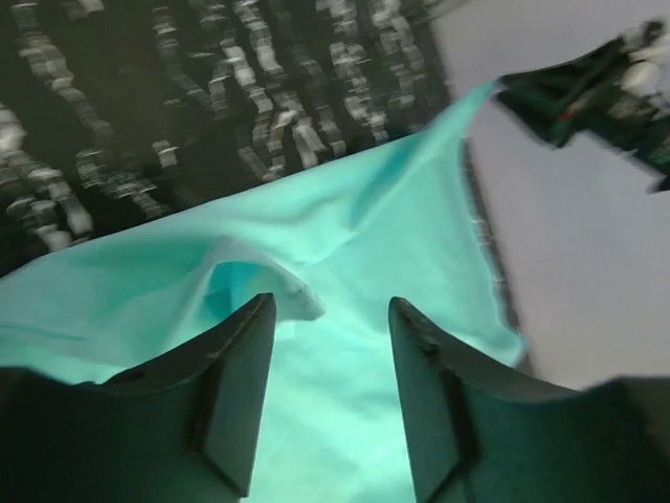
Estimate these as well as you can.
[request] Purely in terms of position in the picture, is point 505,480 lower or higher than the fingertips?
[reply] Point 505,480 is lower in the picture.
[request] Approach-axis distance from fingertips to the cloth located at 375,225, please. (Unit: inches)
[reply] That'd be 8.5 inches.
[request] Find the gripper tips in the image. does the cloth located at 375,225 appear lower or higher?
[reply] The cloth located at 375,225 is higher in the image.
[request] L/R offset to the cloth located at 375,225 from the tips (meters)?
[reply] Roughly 0.040 meters to the right for the cloth located at 375,225.
